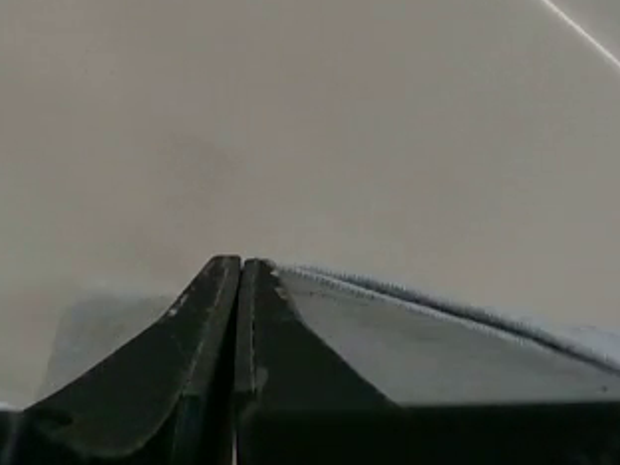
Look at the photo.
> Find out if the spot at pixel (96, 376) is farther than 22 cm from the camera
No.
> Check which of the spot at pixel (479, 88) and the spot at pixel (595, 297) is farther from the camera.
The spot at pixel (595, 297).
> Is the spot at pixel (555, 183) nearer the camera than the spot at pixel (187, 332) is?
No.
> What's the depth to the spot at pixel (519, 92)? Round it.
57 cm.
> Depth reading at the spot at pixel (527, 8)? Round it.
52 cm.
